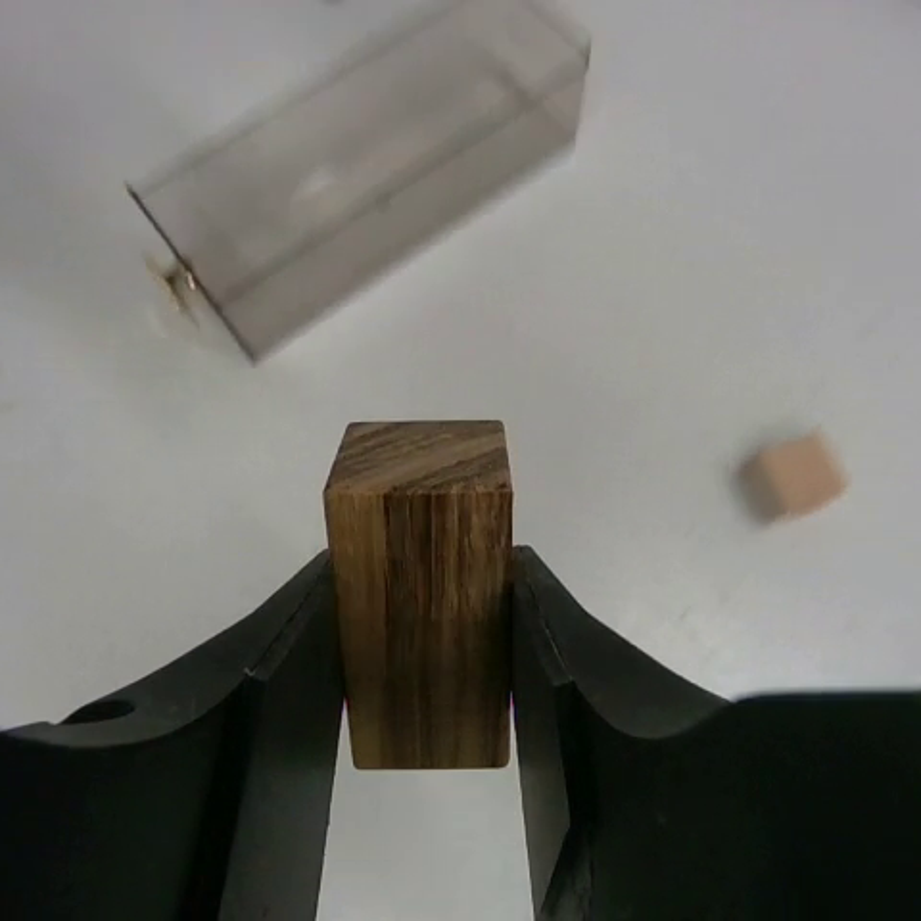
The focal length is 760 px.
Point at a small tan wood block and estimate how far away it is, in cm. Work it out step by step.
Position in the image: (795, 478)
Endpoints: (755, 496), (834, 457)
Size in pixels = sqrt((834 - 755)^2 + (496 - 457)^2) = 88 px
True size ≈ 4.0 cm
Depth = focal length * true size / size in pixels = 760 * 4.0 / 88 = 34.5 cm
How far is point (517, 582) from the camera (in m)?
0.121
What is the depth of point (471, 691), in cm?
12.7
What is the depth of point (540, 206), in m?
0.404
